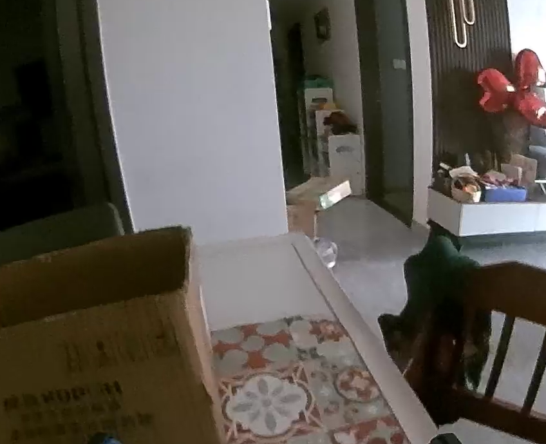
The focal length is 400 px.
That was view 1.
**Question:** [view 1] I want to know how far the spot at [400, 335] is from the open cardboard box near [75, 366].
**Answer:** Around 15.5 inches

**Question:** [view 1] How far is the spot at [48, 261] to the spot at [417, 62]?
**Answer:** Around 101.6 inches

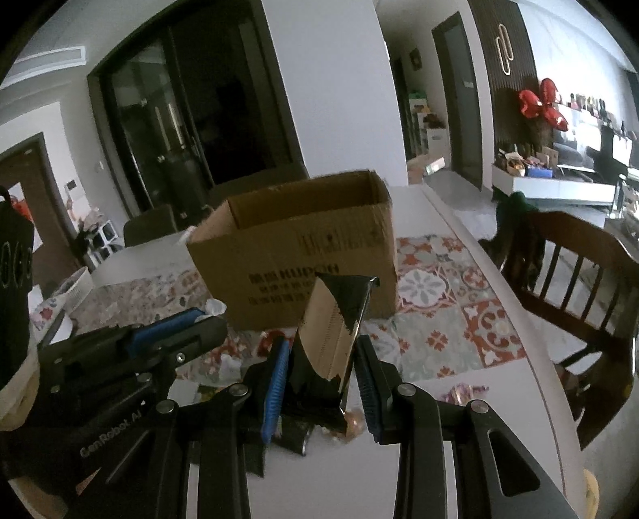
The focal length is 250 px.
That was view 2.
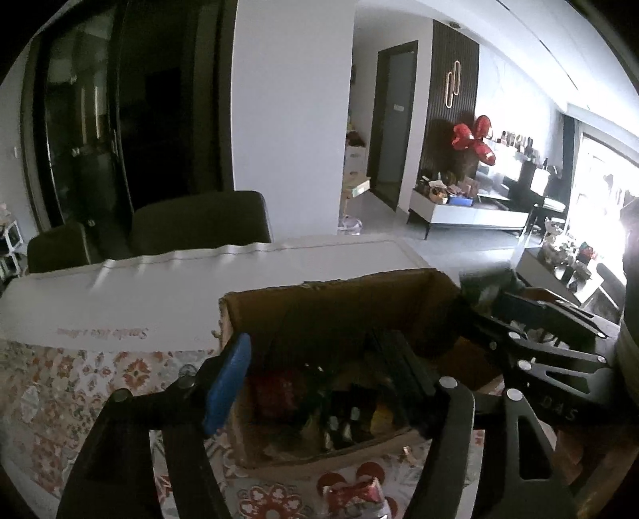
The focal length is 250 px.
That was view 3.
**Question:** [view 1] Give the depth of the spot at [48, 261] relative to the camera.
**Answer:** Around 13.5 inches

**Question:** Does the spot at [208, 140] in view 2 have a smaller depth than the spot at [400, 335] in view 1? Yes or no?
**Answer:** No

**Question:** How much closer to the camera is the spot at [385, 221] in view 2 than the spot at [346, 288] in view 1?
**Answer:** 72.1 inches

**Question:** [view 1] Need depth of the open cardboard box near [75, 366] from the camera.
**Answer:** Around 9.0 inches

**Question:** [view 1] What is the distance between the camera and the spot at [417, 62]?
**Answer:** Around 93.2 inches

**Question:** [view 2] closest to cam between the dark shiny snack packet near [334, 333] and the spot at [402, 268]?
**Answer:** The dark shiny snack packet near [334, 333]

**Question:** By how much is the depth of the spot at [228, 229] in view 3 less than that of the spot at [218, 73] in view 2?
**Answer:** 26.0 inches

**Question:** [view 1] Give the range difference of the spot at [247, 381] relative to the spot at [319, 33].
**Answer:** Around -143.8 inches

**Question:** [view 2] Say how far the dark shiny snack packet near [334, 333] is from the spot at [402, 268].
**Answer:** Around 11.5 inches

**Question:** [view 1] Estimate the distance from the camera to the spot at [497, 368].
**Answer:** Around 16.3 inches

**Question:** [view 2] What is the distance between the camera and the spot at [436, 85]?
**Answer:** Around 103.5 inches

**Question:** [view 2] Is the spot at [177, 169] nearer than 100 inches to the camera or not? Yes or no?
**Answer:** Yes

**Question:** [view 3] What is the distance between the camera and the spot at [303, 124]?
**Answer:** Around 42.4 inches

